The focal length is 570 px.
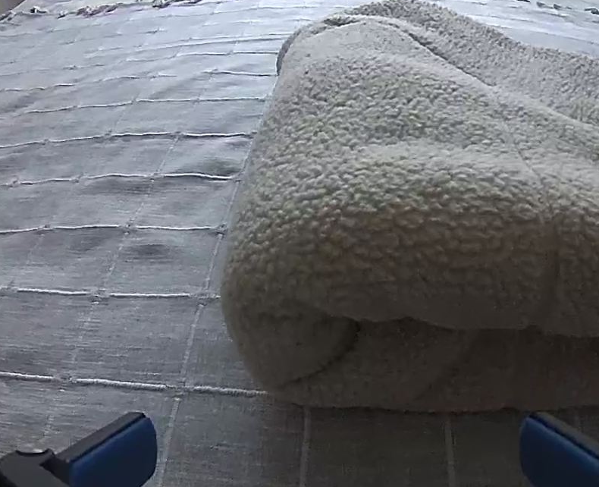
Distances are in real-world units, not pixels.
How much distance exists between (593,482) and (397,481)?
0.162 meters

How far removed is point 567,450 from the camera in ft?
0.344

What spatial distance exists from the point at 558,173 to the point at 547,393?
113 millimetres

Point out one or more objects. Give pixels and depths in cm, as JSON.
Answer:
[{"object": "cream fleece garment", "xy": [469, 221], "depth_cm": 19.0}, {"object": "grey checked bedspread", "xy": [45, 196], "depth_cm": 43.7}]

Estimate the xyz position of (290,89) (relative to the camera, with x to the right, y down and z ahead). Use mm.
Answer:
(-6, -85, 300)

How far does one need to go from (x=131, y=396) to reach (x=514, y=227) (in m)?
0.211

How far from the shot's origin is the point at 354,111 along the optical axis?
0.254 metres

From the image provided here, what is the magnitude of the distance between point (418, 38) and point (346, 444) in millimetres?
254

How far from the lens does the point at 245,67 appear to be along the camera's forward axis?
611 millimetres

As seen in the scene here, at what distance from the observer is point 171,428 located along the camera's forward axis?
10.58 inches

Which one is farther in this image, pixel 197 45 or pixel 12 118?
pixel 197 45

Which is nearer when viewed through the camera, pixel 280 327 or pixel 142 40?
pixel 280 327

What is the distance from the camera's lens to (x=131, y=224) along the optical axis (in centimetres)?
40.1

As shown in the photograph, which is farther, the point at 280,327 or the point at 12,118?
the point at 12,118

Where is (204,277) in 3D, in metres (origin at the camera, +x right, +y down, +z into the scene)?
(-0.061, 0.021, 0.353)

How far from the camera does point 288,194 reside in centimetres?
21.8

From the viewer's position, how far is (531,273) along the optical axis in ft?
0.611

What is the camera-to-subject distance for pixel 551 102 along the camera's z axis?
30.5 centimetres
